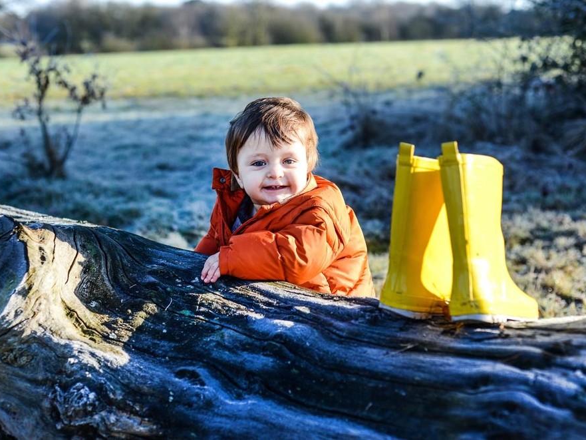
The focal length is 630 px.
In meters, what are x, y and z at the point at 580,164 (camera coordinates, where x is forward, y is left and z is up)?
(7.65, -3.48, 0.67)

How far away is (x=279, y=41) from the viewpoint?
37.4m

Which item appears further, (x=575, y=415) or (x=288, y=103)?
(x=288, y=103)

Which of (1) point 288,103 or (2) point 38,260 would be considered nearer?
(2) point 38,260

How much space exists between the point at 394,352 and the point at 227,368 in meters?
0.57

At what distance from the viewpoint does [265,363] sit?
2103mm

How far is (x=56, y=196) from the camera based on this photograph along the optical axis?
22.3 feet

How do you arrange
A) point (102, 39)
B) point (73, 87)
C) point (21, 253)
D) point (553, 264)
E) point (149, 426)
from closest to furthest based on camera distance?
point (149, 426) → point (21, 253) → point (553, 264) → point (73, 87) → point (102, 39)

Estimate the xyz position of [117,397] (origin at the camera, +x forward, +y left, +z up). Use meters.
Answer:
(2.07, 0.58, -0.58)

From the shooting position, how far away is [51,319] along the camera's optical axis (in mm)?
2280

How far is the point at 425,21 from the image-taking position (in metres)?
35.6

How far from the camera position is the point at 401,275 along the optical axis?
7.25 ft

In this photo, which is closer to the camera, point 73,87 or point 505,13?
point 73,87

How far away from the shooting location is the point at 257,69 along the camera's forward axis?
1948 centimetres

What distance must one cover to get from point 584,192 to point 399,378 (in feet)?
19.0

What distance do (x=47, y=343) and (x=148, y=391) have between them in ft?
1.43

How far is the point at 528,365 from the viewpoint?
5.98 ft

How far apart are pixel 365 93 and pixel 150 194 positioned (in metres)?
4.25

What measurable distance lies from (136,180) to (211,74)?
11.3 m

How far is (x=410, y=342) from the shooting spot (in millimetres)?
2041

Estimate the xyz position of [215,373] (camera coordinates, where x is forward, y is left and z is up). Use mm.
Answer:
(2120, 262, -518)

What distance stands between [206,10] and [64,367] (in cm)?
3951

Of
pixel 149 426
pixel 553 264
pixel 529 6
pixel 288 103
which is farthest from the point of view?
pixel 529 6
